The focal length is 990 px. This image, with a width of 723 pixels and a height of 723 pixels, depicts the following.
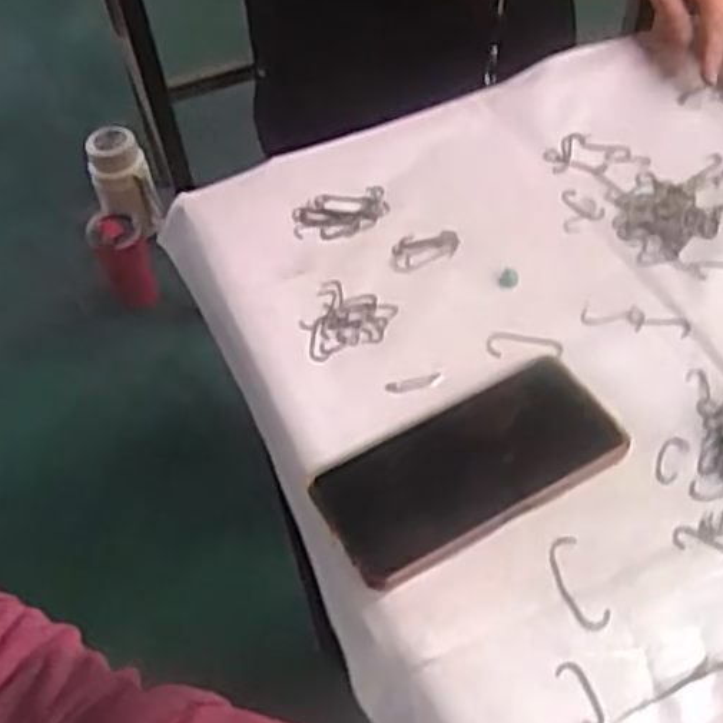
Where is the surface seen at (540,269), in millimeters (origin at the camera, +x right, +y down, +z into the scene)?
(117, -60, 645)

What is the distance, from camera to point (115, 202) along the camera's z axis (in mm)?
1719

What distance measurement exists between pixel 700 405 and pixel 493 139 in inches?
10.44

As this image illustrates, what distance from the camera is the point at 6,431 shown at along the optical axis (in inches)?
66.47

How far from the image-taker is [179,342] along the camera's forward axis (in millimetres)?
1626

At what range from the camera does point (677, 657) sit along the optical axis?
47.8cm

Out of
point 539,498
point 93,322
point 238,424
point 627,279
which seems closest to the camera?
point 539,498

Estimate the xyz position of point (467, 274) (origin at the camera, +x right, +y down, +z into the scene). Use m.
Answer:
(0.069, -0.057, 0.644)

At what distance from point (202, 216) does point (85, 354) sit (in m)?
1.051

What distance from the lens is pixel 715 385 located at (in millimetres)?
574

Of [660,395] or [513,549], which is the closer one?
[513,549]

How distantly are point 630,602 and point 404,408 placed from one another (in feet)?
0.547

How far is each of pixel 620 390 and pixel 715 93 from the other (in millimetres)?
292

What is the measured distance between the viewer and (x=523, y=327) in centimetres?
61.1

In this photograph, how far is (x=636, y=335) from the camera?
602mm

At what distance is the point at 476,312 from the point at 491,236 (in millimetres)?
67

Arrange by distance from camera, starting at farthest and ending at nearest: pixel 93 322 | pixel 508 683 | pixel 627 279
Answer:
1. pixel 93 322
2. pixel 627 279
3. pixel 508 683

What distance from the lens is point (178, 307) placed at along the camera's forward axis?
1644 mm

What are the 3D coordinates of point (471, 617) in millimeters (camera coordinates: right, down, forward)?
(55, 129, 497)

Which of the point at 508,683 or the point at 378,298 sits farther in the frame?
the point at 378,298

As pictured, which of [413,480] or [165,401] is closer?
[413,480]

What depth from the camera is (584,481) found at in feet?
1.759

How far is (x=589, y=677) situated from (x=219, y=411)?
44.85 inches
